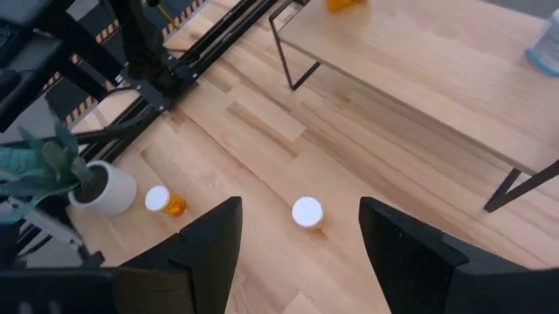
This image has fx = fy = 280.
When adding a border on one side to centre the orange white-capped bottle seen at (x=163, y=201), which side gets the border, right or left? Answer: left
If a point cloud filter discards everything beyond a cutoff distance, which of the white bottle seen at (x=542, y=55) or the orange white-capped bottle seen at (x=163, y=201) could survive while the other is cut? Answer: the white bottle
Suppose a sound pulse were emitted from the camera. Which would it hit sooner, the white bottle seen at (x=542, y=55) or the orange white-capped bottle seen at (x=163, y=201)? Answer: the white bottle
Ranking the objects by how close they appear to the image's bottom edge, closest first, does the white bottle seen at (x=542, y=55) rank above the orange white-capped bottle seen at (x=163, y=201)? Answer: no
If every pixel's x were replaced by width minus x, which side would the orange white-capped bottle seen at (x=163, y=201) land on, left or right? Answer: right
Treating the picture as a map oriented with south at the top, which is further south: the white bottle seen at (x=542, y=55) or the orange white-capped bottle seen at (x=163, y=201)? Answer: the white bottle
